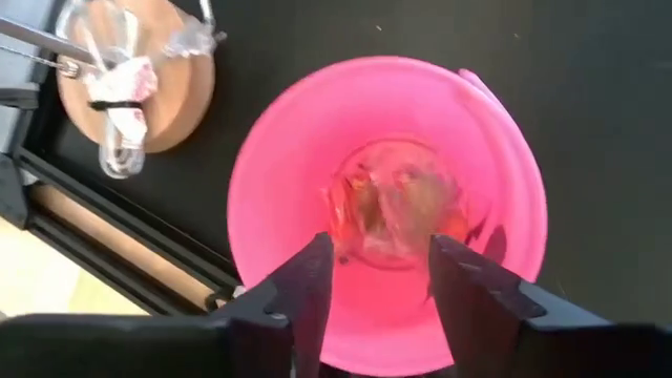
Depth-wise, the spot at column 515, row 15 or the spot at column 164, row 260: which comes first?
spot at column 515, row 15
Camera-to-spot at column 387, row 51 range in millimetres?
268
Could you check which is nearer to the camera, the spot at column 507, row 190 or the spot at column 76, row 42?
spot at column 507, row 190
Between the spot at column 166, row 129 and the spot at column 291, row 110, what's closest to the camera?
spot at column 291, row 110
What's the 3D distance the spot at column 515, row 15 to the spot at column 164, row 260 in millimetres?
354
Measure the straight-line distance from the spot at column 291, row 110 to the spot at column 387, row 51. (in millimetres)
136
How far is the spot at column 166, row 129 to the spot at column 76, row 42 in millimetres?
109
